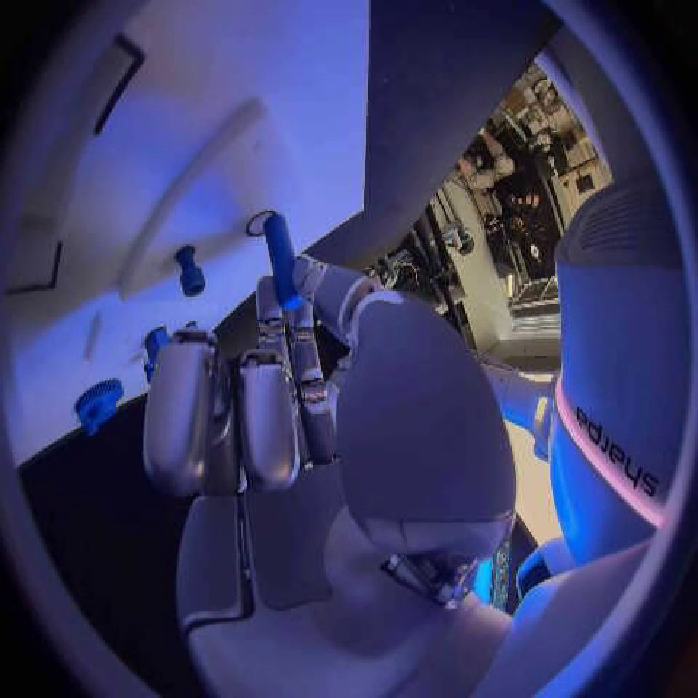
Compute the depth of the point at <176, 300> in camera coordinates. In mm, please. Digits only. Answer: 113
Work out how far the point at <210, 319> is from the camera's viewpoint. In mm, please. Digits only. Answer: 193
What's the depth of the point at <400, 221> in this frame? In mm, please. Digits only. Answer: 342
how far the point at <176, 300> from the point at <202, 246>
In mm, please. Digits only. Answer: 51
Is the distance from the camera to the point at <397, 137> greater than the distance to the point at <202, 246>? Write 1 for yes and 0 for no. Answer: 1
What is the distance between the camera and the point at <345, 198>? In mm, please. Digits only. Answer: 160
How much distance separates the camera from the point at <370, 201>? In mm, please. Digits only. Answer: 197
